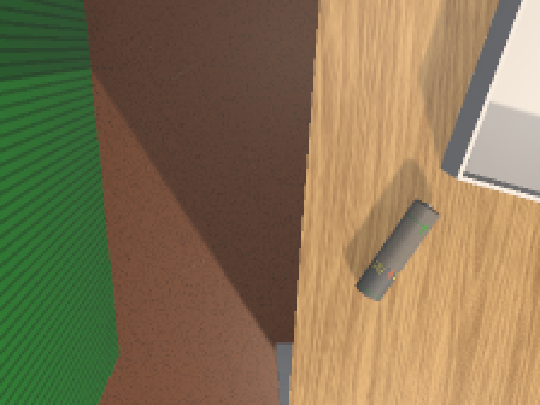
(1) what's the real distance the spot at (218, 109) to the battery at (398, 249)
Solution: ~804 mm
(2) what's the real distance the spot at (145, 150) to the spot at (514, 379)
Solution: ~859 mm
(3) what's the real distance the spot at (497, 210) to the spot at (341, 13)
Solution: ~151 mm
(4) what's the real distance the spot at (162, 90) to the spot at (215, 51)
Solution: ~112 mm
(5) Less than 180 mm between the lens and the battery at (398, 249)?
Solution: no
(6) Which one is closer to the lens, the spot at (218, 109) or the spot at (514, 379), in this image?
Solution: the spot at (514, 379)
